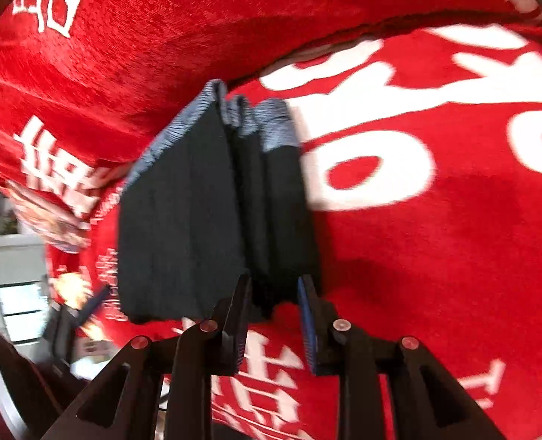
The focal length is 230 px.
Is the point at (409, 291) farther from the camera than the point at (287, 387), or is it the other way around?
point at (287, 387)
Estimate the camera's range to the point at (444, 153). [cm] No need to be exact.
12
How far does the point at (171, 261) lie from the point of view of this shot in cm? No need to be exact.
18
